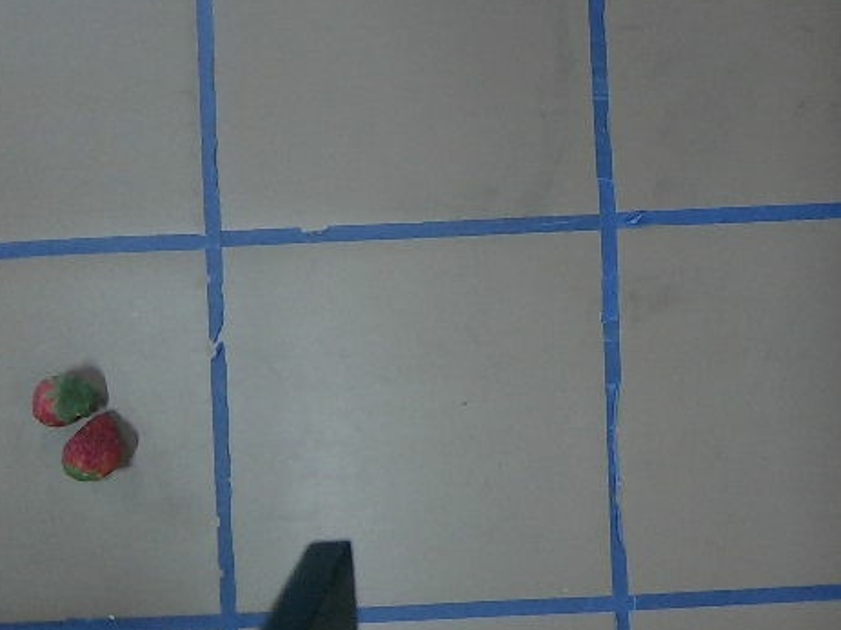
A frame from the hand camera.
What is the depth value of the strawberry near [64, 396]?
Maybe 49.4 cm.

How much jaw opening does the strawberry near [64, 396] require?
Roughly 3.8 cm.

